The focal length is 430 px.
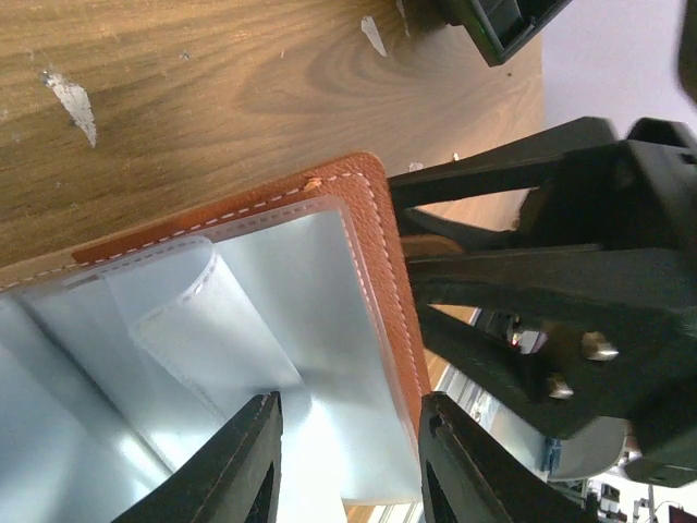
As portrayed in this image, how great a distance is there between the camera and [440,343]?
128mm

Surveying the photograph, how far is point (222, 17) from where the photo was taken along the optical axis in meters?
0.118

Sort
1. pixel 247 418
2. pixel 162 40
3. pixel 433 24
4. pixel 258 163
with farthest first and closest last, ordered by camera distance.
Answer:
pixel 433 24 → pixel 258 163 → pixel 162 40 → pixel 247 418

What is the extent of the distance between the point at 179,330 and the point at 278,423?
0.105 ft

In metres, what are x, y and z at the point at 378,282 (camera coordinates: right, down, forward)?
(0.006, 0.003, 0.087)

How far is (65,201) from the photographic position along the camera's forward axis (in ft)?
0.290

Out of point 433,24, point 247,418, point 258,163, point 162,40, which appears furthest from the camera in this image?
point 433,24

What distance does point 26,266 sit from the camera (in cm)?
8.2

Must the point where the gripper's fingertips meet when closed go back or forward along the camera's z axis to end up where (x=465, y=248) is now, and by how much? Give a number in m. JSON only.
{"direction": "forward", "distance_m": 0.060}

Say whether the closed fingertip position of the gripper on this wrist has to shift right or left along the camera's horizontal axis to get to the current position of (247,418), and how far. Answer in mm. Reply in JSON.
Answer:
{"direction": "left", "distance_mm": 19}

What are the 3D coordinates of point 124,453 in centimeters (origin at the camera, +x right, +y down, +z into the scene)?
(-5.1, 4.3, 9.7)

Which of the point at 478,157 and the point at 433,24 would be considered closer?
the point at 478,157

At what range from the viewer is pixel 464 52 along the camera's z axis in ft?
0.926

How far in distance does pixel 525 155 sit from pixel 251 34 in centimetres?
9.1

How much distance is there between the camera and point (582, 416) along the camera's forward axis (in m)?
0.116

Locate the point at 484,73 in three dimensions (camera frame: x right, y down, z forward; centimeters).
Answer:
(10.4, -14.6, 32.2)

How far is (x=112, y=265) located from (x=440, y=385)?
9.69 inches

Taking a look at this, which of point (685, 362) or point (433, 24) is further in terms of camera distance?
point (433, 24)

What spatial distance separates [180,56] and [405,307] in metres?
0.085

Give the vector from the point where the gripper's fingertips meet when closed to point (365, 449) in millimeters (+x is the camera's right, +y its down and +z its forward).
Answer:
(4, 14, 17)

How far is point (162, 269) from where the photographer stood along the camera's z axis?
7.5 cm

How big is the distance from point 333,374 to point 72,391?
2.13 inches

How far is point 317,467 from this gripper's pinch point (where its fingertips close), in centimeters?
1.8

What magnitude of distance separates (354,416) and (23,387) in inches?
2.75

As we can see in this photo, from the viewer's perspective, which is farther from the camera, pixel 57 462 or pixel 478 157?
pixel 478 157

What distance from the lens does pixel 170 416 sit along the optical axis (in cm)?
9.5

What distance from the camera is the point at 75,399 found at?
0.086 meters
